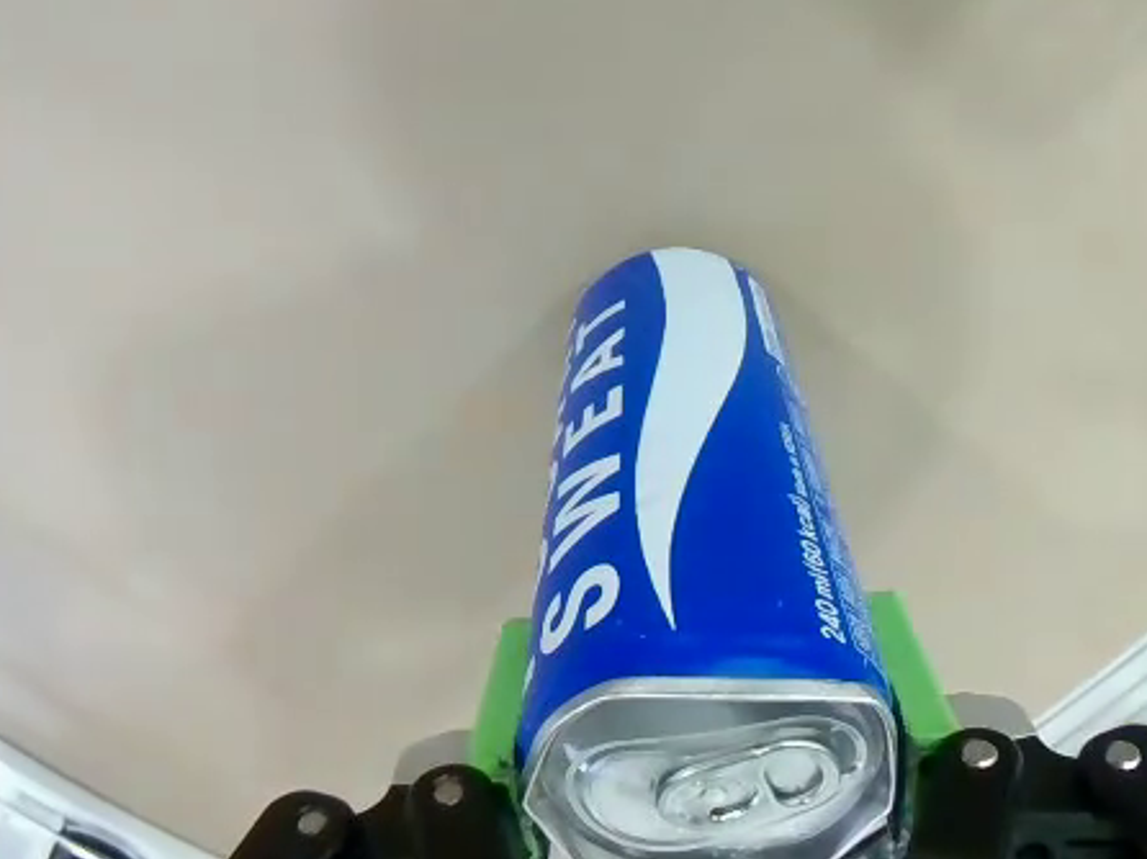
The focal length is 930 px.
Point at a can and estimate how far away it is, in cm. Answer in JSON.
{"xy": [708, 736], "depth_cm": 10.5}
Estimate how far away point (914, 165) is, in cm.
21.5
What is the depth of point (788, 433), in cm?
14.9
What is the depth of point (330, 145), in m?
0.198
